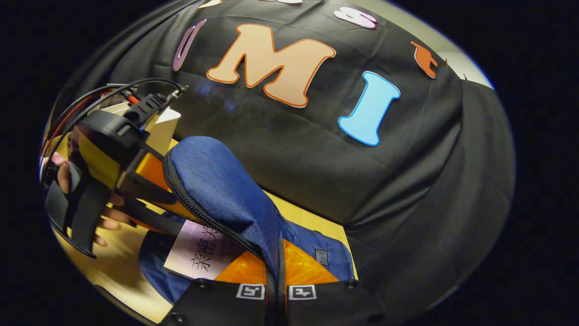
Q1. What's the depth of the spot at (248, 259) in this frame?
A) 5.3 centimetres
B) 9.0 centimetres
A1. B)

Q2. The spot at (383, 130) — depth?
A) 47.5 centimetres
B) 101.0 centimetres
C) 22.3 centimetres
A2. A)

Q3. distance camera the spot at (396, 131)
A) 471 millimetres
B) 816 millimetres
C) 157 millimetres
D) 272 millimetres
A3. A)

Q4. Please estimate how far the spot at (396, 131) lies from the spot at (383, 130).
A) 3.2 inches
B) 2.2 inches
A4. B)

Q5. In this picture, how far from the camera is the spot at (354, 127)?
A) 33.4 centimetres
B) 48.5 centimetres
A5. B)

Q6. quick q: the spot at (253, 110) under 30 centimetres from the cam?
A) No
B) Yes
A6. A)

